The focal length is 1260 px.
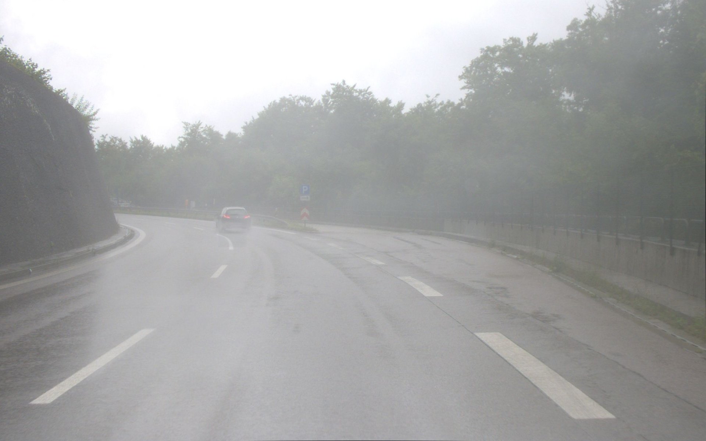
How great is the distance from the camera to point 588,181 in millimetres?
53653

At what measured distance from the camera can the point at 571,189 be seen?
182 feet

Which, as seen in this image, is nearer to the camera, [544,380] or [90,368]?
[544,380]

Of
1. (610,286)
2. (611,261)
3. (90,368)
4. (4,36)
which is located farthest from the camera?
(4,36)

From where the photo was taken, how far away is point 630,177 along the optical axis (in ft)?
175

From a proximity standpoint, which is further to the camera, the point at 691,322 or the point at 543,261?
the point at 543,261

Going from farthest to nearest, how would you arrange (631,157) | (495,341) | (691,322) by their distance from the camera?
(631,157), (691,322), (495,341)

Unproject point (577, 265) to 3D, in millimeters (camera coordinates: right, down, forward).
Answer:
(5085, 1107, 28268)

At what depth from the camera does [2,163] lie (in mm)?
33554

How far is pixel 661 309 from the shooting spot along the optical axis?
17.2 metres

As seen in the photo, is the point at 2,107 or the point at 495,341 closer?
the point at 495,341

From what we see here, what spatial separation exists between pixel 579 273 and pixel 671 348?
13642 mm

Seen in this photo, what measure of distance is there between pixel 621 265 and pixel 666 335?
40.6ft

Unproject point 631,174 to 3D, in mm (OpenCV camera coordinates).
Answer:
(12182, -1807, 54616)

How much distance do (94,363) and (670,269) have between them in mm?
11812

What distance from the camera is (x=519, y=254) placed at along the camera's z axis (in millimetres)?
40463

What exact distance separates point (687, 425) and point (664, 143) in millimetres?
38792

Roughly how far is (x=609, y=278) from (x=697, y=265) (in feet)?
13.0

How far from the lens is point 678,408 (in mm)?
9280

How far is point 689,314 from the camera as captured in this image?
16.1 m

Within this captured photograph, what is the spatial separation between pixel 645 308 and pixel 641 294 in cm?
159

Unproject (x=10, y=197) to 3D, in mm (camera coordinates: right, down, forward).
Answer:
(-9003, -497, 33361)

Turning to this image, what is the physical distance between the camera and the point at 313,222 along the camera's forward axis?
73644mm
